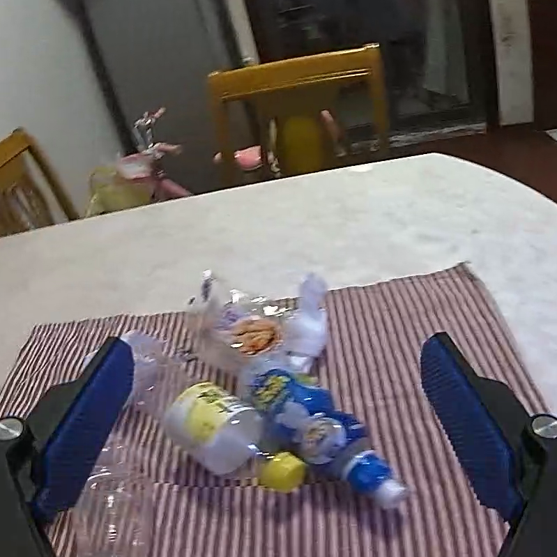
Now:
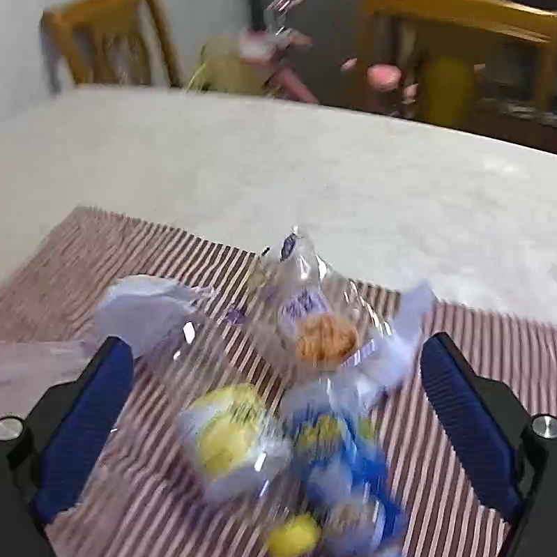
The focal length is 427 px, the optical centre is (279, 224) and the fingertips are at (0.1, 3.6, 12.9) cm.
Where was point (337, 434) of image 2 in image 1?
[285, 386]
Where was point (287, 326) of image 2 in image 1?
[223, 337]
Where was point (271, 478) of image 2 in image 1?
[252, 441]
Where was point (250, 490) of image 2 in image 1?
[243, 460]
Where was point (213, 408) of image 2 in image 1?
[187, 401]
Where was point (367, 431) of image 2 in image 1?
[308, 381]
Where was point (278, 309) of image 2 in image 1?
[214, 331]
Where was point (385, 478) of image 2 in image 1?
[334, 407]
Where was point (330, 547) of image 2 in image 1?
[314, 465]
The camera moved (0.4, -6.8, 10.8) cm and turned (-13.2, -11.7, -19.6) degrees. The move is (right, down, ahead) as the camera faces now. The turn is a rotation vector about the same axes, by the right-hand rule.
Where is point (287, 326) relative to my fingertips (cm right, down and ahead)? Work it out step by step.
In image 1: (223, 337)
Lens distortion: small
Without the rotation = (223, 337) rotated by (13.2, 11.7, 19.6) degrees = (293, 227)
Disparity in y = 227 − 326 = -99 px
Pixels from centre = 227 − 224 = 3 px
Depth = (focal length × move down − pixels from centre × move ahead) / disparity = (427 × (-6.8) − 3 × 10.8) / (-99) = (-2903.6 − 32.4) / (-99) = -2936 / (-99) = 29.7 cm
Right of the camera = (x − centre x) × depth / focal length = (287 − 279) × 29.7 / 427 = 0.6 cm
Down from the camera = (y − centre y) × depth / focal length = (326 − 224) × 29.7 / 427 = 7.1 cm
Offset = (right, down, depth) − fingertips = (0.6, 7.1, 29.7) − (0.1, 3.6, 12.9) = (0.5, 3.5, 16.8) cm
Between the fingers? no
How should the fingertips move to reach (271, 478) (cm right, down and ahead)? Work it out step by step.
In image 1: (252, 441)
Lens distortion: too large to triangulate
Depth ≈ 21.6 cm
Right of the camera ≈ -0.5 cm
Down from the camera ≈ 14.7 cm
Offset = (right, down, depth) − fingertips = (-0.5, 14.7, 21.6) − (0.1, 3.6, 12.9) = (-0.6, 11.1, 8.7) cm
Between the fingers? no
